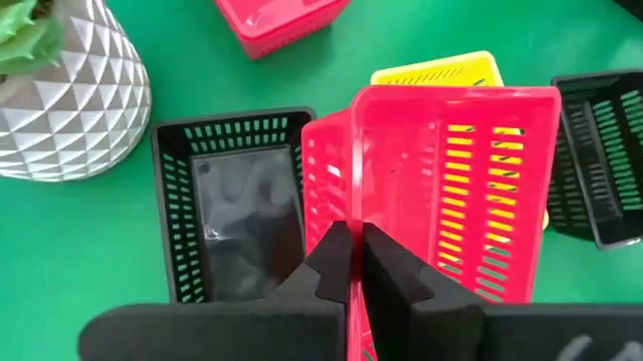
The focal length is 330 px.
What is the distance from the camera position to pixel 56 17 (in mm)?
138

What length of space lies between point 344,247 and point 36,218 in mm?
272

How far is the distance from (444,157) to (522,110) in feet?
0.147

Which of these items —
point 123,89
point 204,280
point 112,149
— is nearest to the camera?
point 123,89

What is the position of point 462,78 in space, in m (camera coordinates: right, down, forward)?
(0.124, -0.094, 0.289)

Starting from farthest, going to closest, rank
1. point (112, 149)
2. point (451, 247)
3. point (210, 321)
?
point (112, 149), point (451, 247), point (210, 321)

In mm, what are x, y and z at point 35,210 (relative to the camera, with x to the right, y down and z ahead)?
(-218, 20, 243)

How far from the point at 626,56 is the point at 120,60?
51.9cm

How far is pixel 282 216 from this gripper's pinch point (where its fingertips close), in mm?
172

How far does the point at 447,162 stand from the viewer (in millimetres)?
175

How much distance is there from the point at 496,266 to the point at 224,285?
19.6 centimetres

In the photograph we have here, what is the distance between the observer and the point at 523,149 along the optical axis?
0.143 metres

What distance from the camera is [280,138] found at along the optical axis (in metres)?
0.273

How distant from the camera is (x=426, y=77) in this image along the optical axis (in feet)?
0.883

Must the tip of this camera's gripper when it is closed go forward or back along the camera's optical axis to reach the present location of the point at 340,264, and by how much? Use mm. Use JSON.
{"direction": "back", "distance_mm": 36}

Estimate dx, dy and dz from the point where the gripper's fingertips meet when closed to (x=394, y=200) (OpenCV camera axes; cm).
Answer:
(2.7, -1.0, 6.5)

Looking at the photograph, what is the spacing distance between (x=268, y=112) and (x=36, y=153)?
135 millimetres

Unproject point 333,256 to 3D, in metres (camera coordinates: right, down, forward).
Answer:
(0.002, 0.017, 0.078)

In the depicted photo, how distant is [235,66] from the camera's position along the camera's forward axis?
287 mm

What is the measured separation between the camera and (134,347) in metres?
0.036

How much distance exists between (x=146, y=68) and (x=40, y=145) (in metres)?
0.127

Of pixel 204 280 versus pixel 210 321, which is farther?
pixel 204 280

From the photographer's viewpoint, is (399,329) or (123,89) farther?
(123,89)

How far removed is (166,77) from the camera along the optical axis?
0.901 ft

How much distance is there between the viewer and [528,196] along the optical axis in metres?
0.146

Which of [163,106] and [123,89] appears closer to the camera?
[123,89]

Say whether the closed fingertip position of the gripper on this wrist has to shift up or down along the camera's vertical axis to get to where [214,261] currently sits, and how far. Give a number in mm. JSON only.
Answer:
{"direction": "down", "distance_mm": 43}
